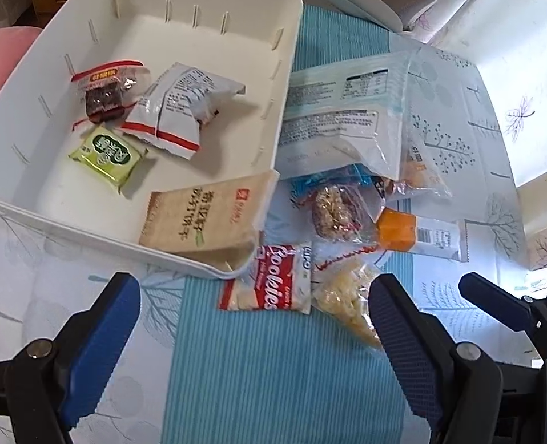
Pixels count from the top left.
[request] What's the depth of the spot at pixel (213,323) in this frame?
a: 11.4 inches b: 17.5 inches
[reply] a
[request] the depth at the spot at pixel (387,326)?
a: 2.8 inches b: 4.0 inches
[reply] b
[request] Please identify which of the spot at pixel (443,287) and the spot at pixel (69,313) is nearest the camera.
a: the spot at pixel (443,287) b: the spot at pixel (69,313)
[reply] b
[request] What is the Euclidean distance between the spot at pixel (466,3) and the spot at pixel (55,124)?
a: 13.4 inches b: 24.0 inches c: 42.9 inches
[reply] b
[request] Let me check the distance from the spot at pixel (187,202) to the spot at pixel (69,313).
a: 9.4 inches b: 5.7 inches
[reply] b
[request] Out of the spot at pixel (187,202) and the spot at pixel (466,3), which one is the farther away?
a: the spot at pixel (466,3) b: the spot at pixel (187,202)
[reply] a
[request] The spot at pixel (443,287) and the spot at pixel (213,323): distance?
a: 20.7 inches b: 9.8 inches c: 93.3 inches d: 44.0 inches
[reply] b
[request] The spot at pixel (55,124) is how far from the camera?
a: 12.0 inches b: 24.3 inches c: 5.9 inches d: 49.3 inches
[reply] a
